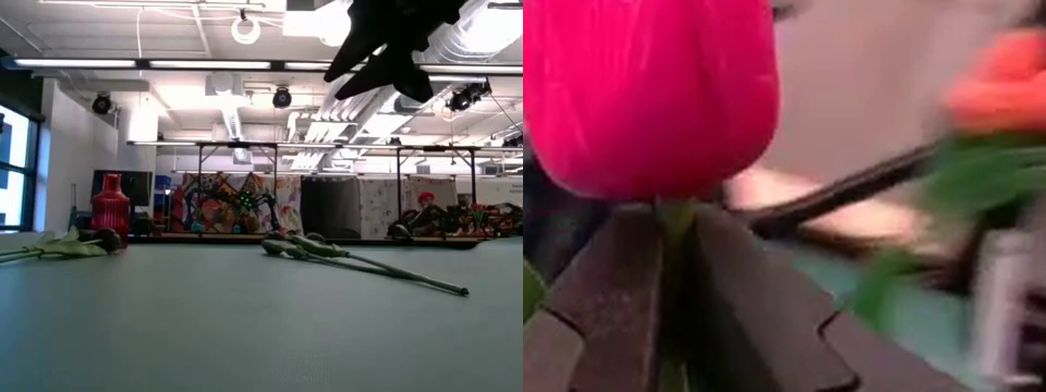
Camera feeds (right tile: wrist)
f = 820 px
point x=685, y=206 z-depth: 9.9 centimetres
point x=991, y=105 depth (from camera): 55.6 centimetres
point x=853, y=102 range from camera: 333.8 centimetres
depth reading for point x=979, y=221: 83.2 centimetres
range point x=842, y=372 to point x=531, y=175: 38.9 centimetres
